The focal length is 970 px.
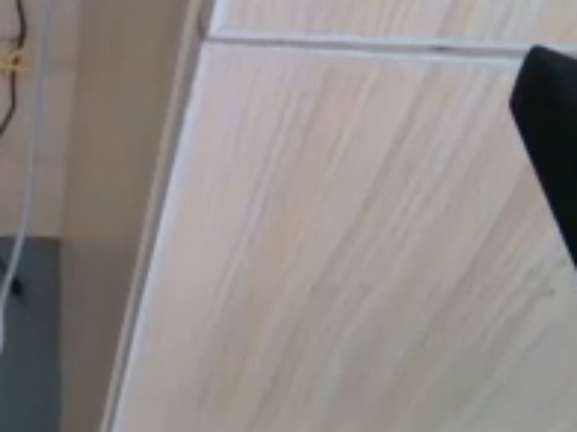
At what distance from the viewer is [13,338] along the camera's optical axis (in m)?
1.193

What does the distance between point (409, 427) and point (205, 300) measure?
0.671 ft

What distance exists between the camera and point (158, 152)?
0.432m

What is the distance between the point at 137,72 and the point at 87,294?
0.293 m

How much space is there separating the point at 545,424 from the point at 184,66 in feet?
1.193

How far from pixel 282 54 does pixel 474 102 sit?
0.079 m

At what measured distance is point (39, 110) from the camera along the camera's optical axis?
1.095 m

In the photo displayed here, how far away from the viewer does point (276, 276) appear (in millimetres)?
476

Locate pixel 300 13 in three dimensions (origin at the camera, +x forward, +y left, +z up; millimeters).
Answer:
(340, -4, 69)

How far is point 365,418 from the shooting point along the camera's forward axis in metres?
0.623

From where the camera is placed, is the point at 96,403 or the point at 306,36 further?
the point at 96,403

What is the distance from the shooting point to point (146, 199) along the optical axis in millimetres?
465

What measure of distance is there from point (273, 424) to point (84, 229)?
0.922 feet

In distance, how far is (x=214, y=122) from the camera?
1.237 ft

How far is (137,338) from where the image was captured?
510 millimetres

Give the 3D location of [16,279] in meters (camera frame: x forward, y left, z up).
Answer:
(1.234, 0.344, -0.085)

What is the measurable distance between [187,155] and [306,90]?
56 millimetres

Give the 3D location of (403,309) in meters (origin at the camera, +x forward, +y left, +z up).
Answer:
(0.515, -0.054, -0.045)

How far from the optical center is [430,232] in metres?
0.459

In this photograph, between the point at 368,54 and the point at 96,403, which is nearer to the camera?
the point at 368,54
